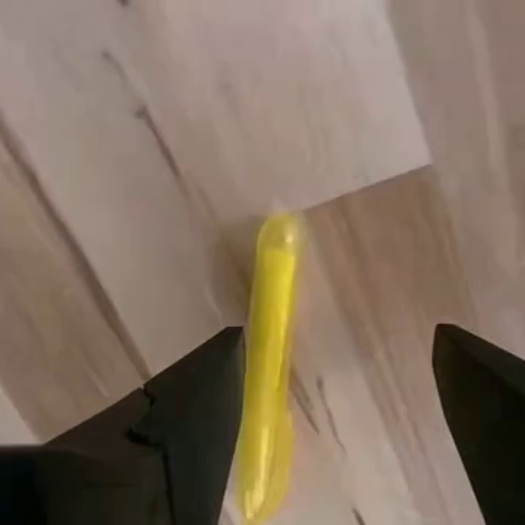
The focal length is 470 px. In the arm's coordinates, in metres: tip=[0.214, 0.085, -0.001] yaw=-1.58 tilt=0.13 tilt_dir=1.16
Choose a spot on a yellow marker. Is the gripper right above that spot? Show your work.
Yellow marker: pixel (269, 363)
Going straight down, the gripper lands at: (349, 300)
Error right in the picture: about -0.021 m
Error up in the picture: about -0.013 m
Picture right, in the arm's axes = (cos(yaw), sin(yaw)) = (cos(-1.58), sin(-1.58)) = (-0.009, -1.000)
Picture up, in the arm's axes = (-sin(yaw), cos(yaw)) = (1.000, -0.009)
Move = error right * picture right + error up * picture up = -0.021 * (-0.009, -1.000) + (-0.013) * (1.000, -0.009) = (-0.013, 0.021) m
Target = tip + move = (0.214, 0.085) + (-0.013, 0.021) = (0.201, 0.106) m
Length of the move = sqrt((-0.013)^2 + 0.021^2) = 0.025 m
Lined up (within 0.02 m)? 0.025 >= 0.02, so no
